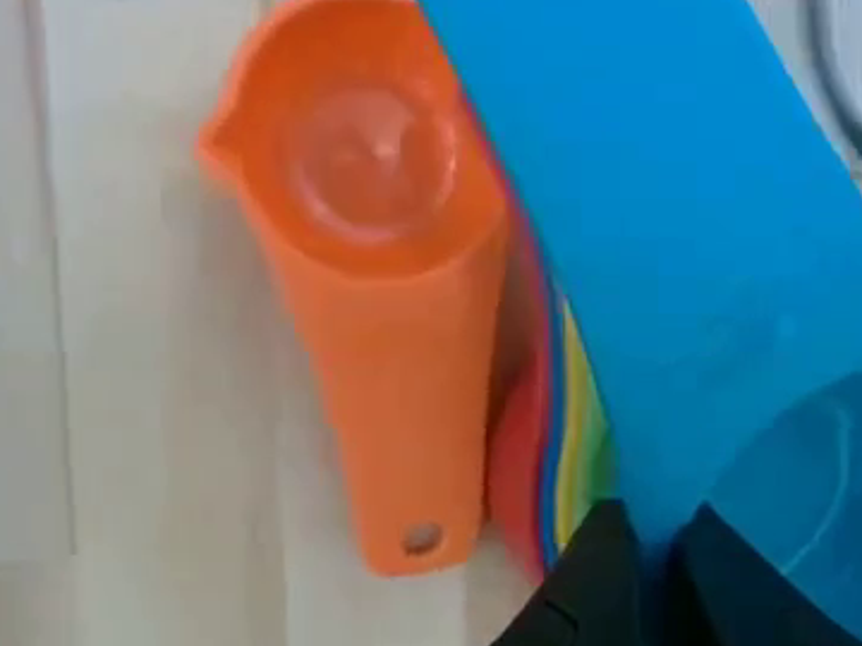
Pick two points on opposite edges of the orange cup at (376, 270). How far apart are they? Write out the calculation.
Actual size ≈ 5.1 cm
Opposite edges: (288, 307), (505, 218)
Size in the image = √((505 - 288)² + (307 - 218)²) = 235 px
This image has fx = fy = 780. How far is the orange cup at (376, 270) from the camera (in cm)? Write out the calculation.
Distance = focal length · actual size / size in the image = 780 · 5.1 / 235 = 16.9 cm
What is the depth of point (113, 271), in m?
0.168
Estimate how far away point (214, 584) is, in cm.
17.8
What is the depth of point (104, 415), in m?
0.169
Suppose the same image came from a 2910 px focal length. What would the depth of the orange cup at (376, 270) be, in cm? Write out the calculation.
Distance = focal length · actual size / size in the image = 2910 · 5.1 / 235 = 63.2 cm
